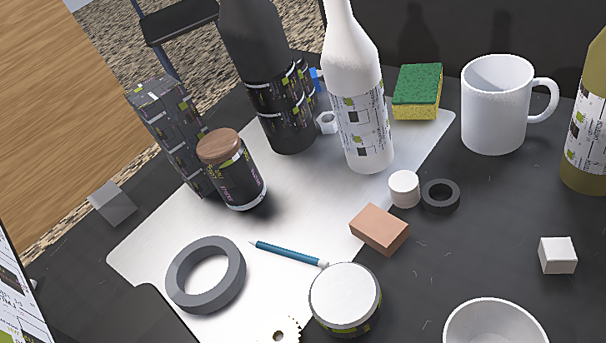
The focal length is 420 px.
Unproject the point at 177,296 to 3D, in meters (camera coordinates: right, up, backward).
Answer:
(-0.164, -0.165, -0.552)

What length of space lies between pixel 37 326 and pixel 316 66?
690 millimetres

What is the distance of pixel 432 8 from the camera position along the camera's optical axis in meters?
0.876

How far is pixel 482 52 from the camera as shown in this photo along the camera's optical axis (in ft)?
2.864

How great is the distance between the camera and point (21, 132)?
1.859 metres

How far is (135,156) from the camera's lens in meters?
2.304

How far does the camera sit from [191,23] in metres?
2.194

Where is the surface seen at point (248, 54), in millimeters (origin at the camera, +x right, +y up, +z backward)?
(-76, 164, -586)

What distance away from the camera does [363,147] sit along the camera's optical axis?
60.3cm

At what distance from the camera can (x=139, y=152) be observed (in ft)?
7.595

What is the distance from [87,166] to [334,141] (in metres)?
1.803

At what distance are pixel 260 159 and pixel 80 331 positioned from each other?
1.211 feet

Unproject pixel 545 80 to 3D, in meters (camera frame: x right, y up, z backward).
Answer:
(0.322, 0.121, -0.540)

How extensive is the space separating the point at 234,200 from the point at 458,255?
0.328 m

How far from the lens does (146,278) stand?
620 millimetres

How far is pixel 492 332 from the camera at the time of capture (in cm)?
43.2

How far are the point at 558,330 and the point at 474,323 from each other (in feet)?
0.275
